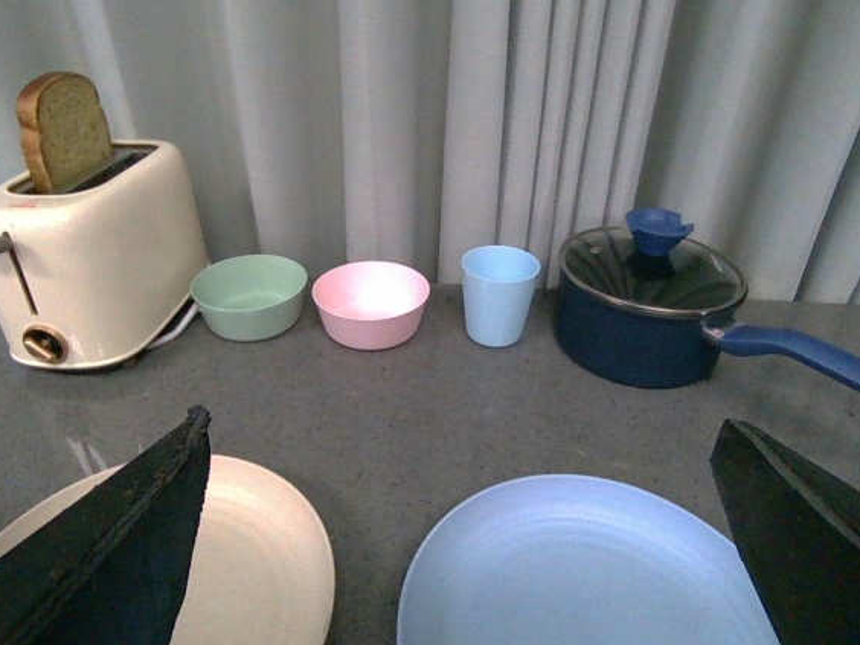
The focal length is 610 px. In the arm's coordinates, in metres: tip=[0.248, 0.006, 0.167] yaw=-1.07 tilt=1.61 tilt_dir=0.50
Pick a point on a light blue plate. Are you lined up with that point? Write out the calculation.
Light blue plate: at (551, 566)
Where the gripper would land if lowered vertically: below the image
Gap right in the image ≈ 0.076 m
Gap up in the image ≈ 0.185 m
Image right, in the arm's axes = (cos(yaw), sin(yaw)) = (cos(-1.07), sin(-1.07)) = (0.480, -0.877)
Image up, in the arm's axes = (-sin(yaw), cos(yaw)) = (0.877, 0.480)
Move = gap right × image right + gap up × image up = 0.076 × (0.480, -0.877) + 0.185 × (0.877, 0.480) = (0.199, 0.022) m
Target = tip + move = (0.248, 0.006) + (0.199, 0.022) = (0.447, 0.028) m
Distance to move = √(0.199² + 0.022²) = 0.200 m
Lined up (within 0.02 m)? 0.200 ≥ 0.02, so no
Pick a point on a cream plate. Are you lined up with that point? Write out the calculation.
Cream plate: at (263, 574)
Where the gripper would land if lowered vertically: below the image
Gap right in the image ≈ -0.107 m
Gap up in the image ≈ 0.176 m
Image right, in the arm's axes = (cos(yaw), sin(yaw)) = (cos(-1.07), sin(-1.07)) = (0.480, -0.877)
Image up, in the arm's axes = (-sin(yaw), cos(yaw)) = (0.877, 0.480)
Move = gap right × image right + gap up × image up = -0.107 × (0.480, -0.877) + 0.176 × (0.877, 0.480) = (0.103, 0.178) m
Target = tip + move = (0.248, 0.006) + (0.103, 0.178) = (0.351, 0.184) m
Distance to move = √(0.103² + 0.178²) = 0.206 m
Lined up (within 0.02 m)? 0.206 ≥ 0.02, so no
